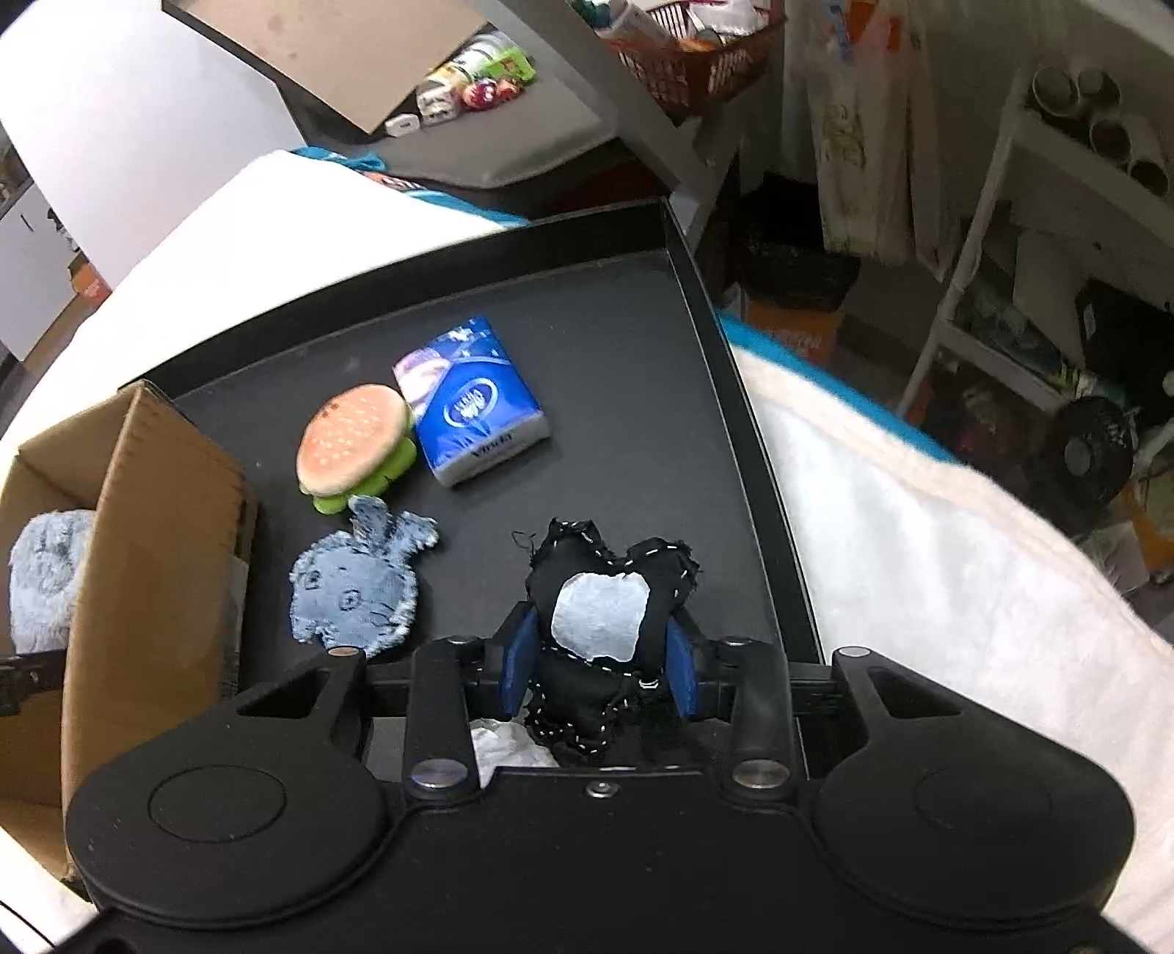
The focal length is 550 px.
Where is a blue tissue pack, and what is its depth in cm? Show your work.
Pixel: (475, 412)
Edge pixels: (416, 430), (517, 372)
Size in pixels = √((517 - 416)² + (430 - 372)²) = 116 px
True size ≈ 5.1 cm
Distance from the camera = focal length · true size / size in pixels = 550 · 5.1 / 116 = 24.2 cm
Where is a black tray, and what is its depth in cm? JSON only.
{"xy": [596, 303], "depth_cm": 27.2}
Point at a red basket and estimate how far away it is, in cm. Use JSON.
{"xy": [687, 81], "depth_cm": 39.2}
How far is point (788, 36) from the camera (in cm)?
40.2
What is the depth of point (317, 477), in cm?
21.3
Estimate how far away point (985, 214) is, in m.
0.353
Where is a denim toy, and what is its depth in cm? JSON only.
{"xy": [352, 581], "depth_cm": 19.8}
